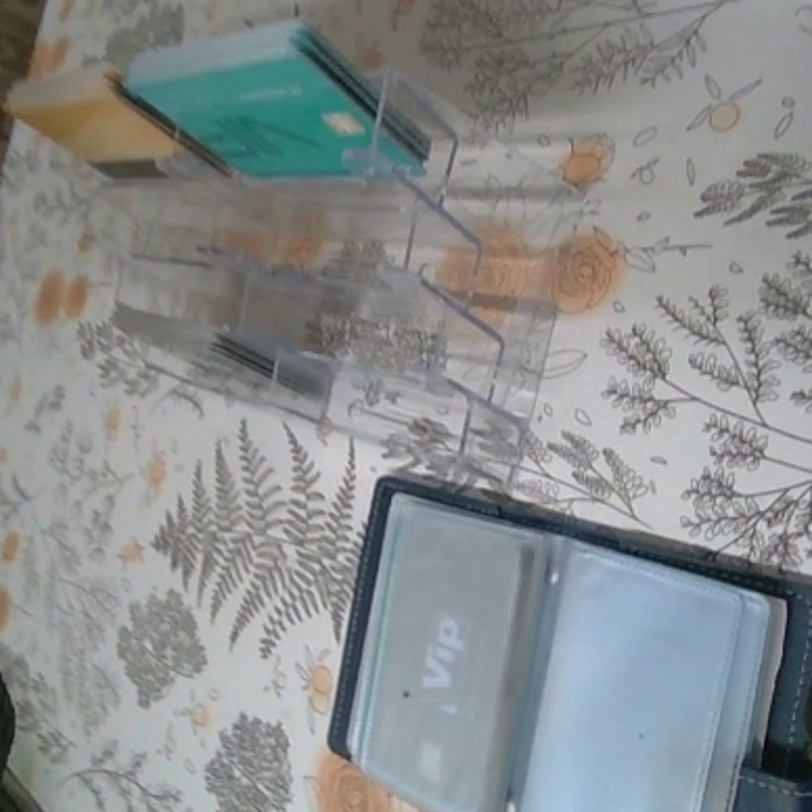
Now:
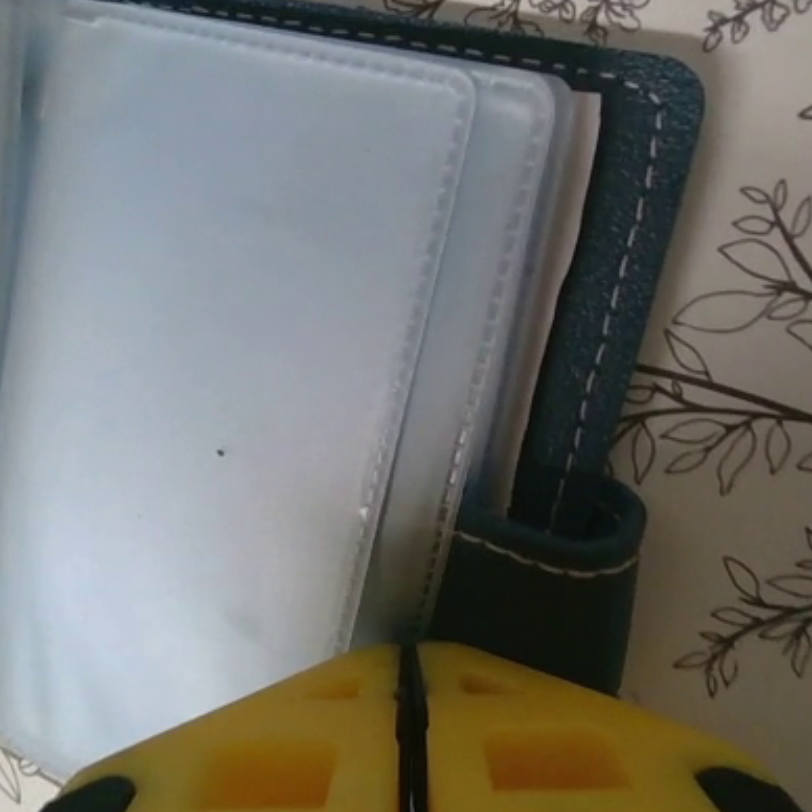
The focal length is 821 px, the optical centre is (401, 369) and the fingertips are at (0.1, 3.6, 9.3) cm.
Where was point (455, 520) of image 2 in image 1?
[740, 771]
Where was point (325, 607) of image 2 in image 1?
[687, 811]
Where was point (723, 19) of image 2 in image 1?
out of view
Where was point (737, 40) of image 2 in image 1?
out of view
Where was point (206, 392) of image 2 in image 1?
[630, 710]
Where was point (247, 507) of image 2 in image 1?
[646, 762]
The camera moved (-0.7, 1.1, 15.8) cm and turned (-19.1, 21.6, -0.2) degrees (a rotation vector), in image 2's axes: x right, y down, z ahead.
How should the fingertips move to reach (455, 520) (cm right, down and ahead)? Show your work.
Same point in image 1: (740, 771)
Lens distortion: too large to triangulate
Depth by eye ≈ 8.2 cm
Right of the camera = (x - centre x) × depth / focal length = (455 - 401) × 8.2 / 821 = 0.5 cm
Down from the camera = (y - centre y) × depth / focal length = (520 - 369) × 8.2 / 821 = 1.5 cm
Offset = (right, down, depth) - fingertips = (0.5, 1.5, 8.2) - (0.1, 3.6, 9.3) = (0.4, -2.1, -1.1) cm
Is that point where the fingertips would close? no
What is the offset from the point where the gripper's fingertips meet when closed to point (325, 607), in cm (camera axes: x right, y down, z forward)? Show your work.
Same point in image 1: (687, 811)
Lens distortion: too large to triangulate
Depth by eye ≈ 8.7 cm
Right of the camera = (x - centre x) × depth / focal length = (325 - 401) × 8.7 / 821 = -0.8 cm
Down from the camera = (y - centre y) × depth / focal length = (607 - 369) × 8.7 / 821 = 2.5 cm
Offset = (right, down, depth) - fingertips = (-0.8, 2.5, 8.7) - (0.1, 3.6, 9.3) = (-0.9, -1.1, -0.6) cm
Is that point where the fingertips would close? maybe
